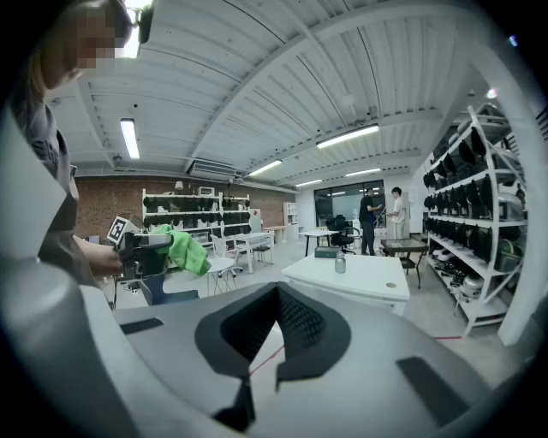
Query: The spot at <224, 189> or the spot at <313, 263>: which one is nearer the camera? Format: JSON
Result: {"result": "spot at <313, 263>"}
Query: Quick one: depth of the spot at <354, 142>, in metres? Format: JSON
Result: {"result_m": 2.66}
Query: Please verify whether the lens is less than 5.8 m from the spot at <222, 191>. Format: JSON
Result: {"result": true}
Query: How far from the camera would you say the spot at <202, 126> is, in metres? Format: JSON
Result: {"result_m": 1.87}
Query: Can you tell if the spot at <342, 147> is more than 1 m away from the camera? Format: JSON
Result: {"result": true}
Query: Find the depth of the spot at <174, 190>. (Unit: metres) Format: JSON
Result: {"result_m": 3.12}
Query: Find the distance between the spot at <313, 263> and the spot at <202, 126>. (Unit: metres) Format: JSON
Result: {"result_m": 2.80}
